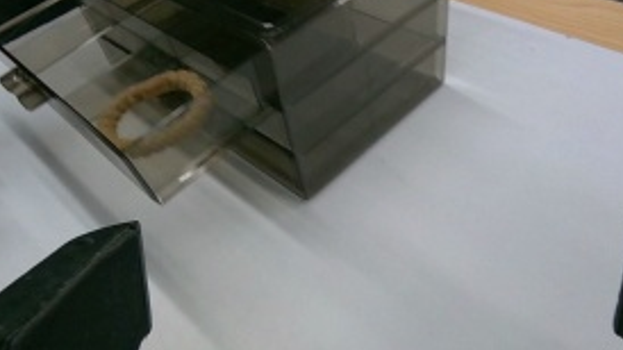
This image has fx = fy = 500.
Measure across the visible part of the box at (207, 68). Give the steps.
True size ≈ 24.7 cm
Endpoints: (12, 68), (444, 68)
Size in pixels = 444 − 12 = 432 px
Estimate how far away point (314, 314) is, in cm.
24.3
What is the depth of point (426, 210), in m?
0.276
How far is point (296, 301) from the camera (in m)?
0.249
